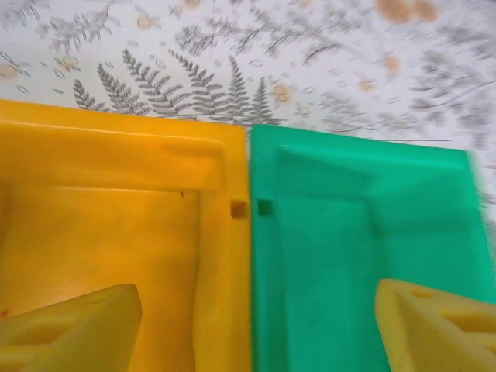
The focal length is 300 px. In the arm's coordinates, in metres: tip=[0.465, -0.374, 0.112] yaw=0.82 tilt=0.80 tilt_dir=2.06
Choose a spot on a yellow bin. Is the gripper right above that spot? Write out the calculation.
Yellow bin: pixel (115, 232)
Where the gripper would land: (244, 295)
Error right in the image ≈ -0.052 m
Error up in the image ≈ 0.031 m
Image right, in the arm's axes = (cos(yaw), sin(yaw)) = (cos(0.82), sin(0.82)) = (0.682, 0.731)
Image up, in the arm's axes = (-sin(yaw), cos(yaw)) = (-0.731, 0.682)
Move = error right * image right + error up * image up = -0.052 * (0.682, 0.731) + 0.031 * (-0.731, 0.682) = (-0.058, -0.017) m
New position = tip + move = (0.465, -0.374) + (-0.058, -0.017) = (0.407, -0.391) m
Length of the move = sqrt((-0.058)^2 + (-0.017)^2) = 0.060 m
Lined up (within 0.02 m)? 0.060 >= 0.02, so no
